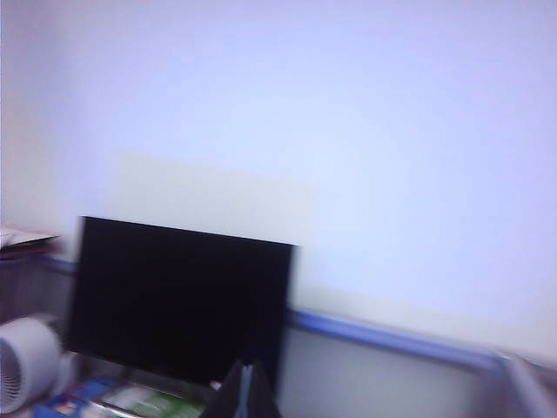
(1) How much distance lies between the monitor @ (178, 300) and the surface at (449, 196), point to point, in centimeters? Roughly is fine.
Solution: Somewhere around 59 centimeters.
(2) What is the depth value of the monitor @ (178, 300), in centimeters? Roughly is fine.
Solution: 83 centimeters from the camera.
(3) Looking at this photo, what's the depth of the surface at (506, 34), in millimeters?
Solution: Around 732 millimeters.
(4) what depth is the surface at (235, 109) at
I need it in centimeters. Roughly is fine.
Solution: It's 88 centimeters away.
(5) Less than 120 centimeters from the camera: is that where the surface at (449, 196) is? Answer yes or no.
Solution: yes
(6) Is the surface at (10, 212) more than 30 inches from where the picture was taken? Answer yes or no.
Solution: yes
